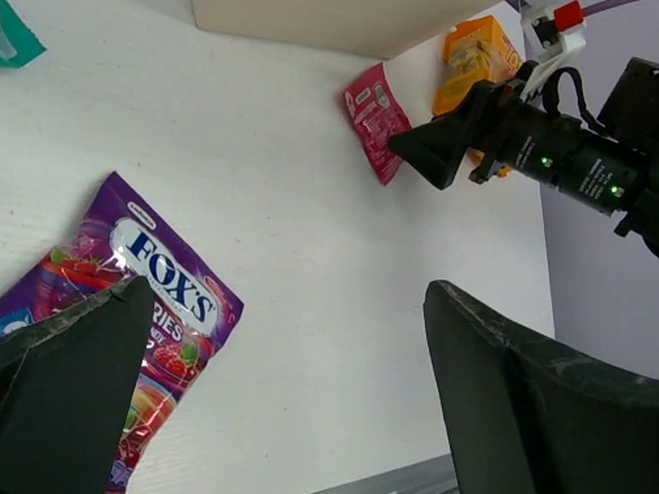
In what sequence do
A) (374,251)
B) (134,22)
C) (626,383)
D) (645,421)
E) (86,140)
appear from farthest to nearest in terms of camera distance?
(374,251), (134,22), (86,140), (626,383), (645,421)

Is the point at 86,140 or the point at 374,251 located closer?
the point at 86,140

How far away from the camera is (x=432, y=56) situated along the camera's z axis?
0.64m

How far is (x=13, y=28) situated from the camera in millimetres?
273

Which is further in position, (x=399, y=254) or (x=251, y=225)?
(x=399, y=254)

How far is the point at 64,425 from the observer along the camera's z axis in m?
0.10

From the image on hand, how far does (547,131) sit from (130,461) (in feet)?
1.31

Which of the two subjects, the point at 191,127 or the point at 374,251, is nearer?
the point at 191,127

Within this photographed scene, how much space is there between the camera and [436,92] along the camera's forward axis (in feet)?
2.09

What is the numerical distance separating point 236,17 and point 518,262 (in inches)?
20.56

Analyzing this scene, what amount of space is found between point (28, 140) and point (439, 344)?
27.9 cm

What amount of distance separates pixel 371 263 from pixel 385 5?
234 millimetres

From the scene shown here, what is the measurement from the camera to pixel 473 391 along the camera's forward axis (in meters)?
0.11

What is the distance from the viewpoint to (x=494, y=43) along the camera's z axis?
634 millimetres

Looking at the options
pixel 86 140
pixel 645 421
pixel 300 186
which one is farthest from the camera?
pixel 300 186

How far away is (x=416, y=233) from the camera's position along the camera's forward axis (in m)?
0.57

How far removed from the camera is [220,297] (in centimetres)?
36.2

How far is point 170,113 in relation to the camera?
1.206 ft

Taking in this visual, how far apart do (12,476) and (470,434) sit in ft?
0.28

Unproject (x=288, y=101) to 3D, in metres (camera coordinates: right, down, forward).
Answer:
(-0.037, -0.130, 0.454)

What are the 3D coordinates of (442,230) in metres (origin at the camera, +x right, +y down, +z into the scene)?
(0.131, -0.019, 0.606)

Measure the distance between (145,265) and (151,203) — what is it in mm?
57

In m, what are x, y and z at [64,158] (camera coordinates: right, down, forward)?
(-0.166, -0.055, 0.310)
